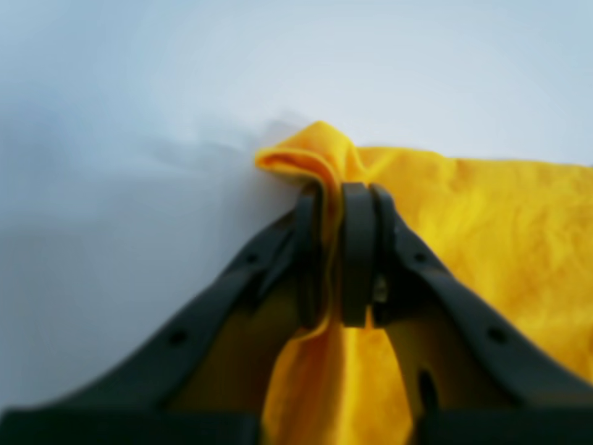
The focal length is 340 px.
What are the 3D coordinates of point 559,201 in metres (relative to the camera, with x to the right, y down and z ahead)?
(0.122, -0.010, 0.141)

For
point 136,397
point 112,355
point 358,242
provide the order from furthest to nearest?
point 112,355
point 358,242
point 136,397

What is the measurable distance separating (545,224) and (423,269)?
103mm

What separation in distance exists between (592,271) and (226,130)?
17.6 cm

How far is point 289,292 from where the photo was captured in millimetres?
93

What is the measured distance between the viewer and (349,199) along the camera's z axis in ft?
0.314

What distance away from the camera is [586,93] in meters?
0.161

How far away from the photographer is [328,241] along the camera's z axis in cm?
10.5

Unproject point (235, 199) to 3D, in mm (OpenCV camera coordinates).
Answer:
(-25, -9, 146)

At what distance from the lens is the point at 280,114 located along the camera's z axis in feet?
0.488

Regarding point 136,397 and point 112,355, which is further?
point 112,355

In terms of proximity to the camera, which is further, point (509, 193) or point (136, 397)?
point (509, 193)

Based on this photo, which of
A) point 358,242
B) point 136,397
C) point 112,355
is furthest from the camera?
point 112,355

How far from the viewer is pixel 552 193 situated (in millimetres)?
141

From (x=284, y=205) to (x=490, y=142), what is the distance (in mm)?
107

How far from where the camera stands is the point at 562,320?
0.134 m

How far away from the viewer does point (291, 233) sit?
96 mm

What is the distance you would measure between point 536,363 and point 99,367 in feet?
0.462

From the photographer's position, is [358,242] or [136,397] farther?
[358,242]

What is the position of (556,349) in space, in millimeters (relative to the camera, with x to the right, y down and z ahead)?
(115, 56, 133)

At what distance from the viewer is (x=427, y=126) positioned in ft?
0.506

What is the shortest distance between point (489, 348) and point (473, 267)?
0.090 metres

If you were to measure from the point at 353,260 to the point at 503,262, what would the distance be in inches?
3.48
